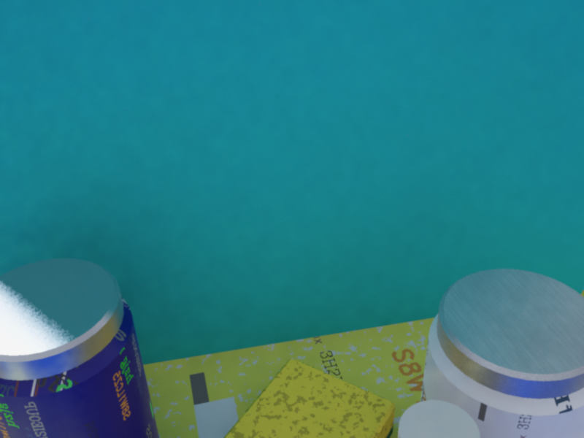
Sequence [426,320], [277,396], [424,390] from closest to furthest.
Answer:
[424,390], [277,396], [426,320]

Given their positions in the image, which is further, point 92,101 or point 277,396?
point 277,396

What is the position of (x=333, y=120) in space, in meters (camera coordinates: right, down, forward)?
(0.023, -0.056, 0.371)

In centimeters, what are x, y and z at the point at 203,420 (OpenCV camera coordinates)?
(-5.5, 12.5, 40.4)

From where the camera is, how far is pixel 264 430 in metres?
0.366

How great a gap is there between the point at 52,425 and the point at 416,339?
254mm

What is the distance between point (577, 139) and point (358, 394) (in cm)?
21.0

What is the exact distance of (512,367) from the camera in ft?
0.914

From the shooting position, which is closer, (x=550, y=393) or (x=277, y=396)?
(x=550, y=393)

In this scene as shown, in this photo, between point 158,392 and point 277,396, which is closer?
point 277,396

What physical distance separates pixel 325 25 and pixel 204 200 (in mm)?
121

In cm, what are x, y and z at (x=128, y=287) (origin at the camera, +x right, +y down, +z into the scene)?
(-10.2, 4.3, 40.7)

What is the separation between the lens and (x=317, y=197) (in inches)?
15.64

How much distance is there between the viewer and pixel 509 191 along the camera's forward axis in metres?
0.424

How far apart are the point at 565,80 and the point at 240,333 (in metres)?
0.260

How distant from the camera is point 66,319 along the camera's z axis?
0.956ft

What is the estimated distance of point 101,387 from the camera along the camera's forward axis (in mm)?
296

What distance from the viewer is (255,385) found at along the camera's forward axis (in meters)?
0.427

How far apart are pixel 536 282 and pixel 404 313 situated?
15.2 cm

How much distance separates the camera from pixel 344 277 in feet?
1.432

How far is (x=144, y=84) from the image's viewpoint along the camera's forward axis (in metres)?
0.338

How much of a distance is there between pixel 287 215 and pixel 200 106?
0.090m

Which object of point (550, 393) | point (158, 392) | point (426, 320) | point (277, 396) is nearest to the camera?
point (550, 393)
